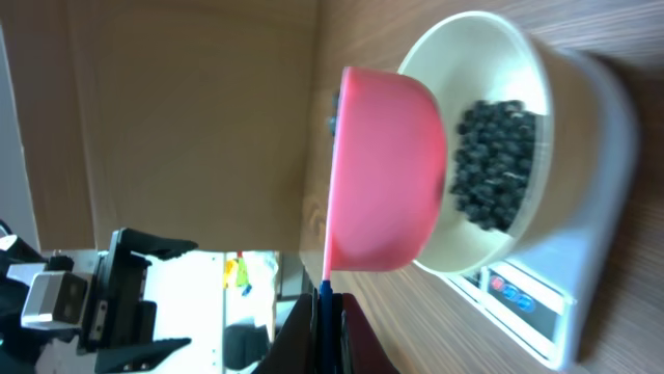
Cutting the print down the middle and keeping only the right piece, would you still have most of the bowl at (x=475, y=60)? Yes
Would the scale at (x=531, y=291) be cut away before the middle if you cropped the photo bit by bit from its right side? Yes
